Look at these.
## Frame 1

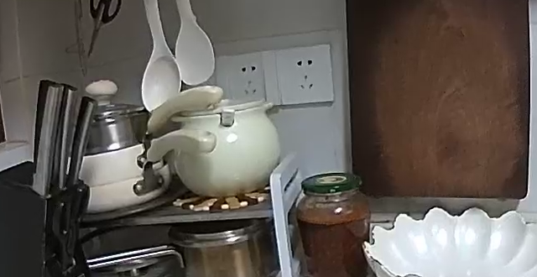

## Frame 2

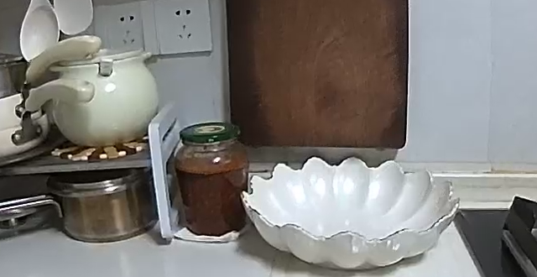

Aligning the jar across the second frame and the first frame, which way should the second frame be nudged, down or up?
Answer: down
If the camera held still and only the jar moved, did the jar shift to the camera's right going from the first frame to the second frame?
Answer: no
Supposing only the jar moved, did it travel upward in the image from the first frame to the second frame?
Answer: yes
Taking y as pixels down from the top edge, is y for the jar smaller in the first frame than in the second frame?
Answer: no
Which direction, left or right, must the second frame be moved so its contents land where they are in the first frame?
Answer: right
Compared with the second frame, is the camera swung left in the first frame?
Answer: yes
